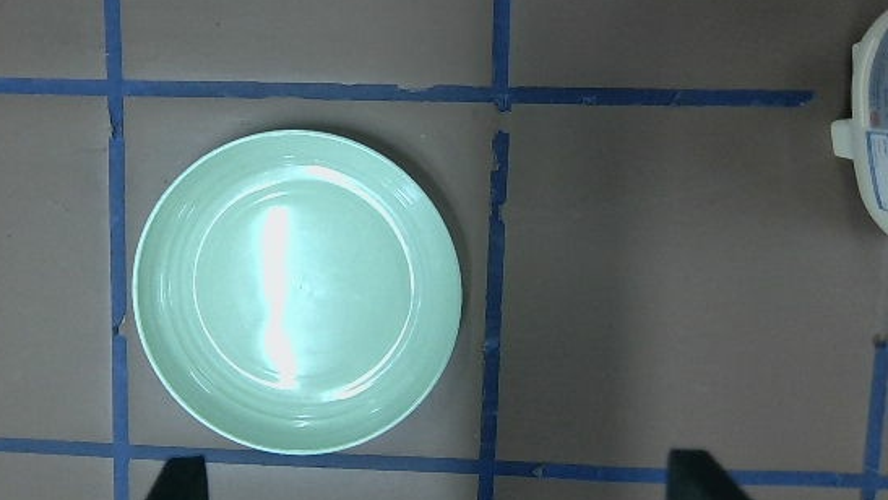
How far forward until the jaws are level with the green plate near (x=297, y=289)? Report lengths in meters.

0.321

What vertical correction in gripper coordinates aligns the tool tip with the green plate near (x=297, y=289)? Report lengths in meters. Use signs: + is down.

0.034

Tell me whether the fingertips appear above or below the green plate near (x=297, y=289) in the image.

below

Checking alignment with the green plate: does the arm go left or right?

left

